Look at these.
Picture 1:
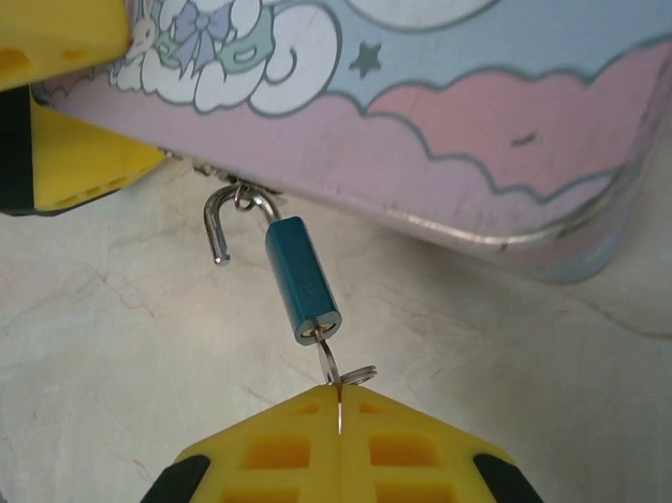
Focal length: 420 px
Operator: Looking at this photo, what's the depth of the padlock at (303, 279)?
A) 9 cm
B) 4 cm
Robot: A
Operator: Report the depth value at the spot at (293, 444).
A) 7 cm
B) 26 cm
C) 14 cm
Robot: A
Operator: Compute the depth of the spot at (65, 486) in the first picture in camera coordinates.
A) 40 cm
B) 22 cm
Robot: B
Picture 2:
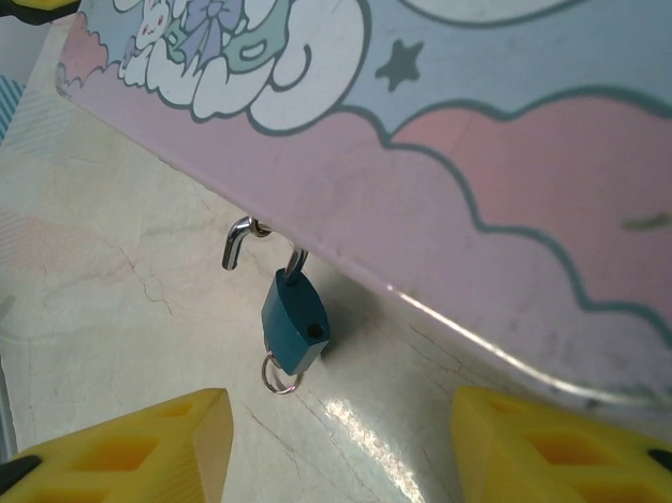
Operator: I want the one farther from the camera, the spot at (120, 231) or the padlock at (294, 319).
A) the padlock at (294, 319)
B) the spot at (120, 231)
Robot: B
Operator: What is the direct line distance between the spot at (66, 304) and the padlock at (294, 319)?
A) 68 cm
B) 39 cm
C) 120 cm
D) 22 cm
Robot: D
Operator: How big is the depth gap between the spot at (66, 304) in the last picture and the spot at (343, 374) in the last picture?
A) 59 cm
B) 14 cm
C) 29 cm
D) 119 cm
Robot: B
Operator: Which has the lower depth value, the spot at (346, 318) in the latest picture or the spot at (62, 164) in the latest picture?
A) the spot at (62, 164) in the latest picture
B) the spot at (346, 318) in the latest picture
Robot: B
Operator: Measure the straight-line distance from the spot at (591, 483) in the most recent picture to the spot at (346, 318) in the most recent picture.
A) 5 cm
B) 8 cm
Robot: B
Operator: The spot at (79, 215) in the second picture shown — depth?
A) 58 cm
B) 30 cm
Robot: B
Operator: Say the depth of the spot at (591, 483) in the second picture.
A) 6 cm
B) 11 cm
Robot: A
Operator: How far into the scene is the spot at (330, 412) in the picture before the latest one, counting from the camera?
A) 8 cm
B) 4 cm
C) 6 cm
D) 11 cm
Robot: A
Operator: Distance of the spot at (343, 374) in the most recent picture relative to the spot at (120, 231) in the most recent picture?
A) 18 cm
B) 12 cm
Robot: A
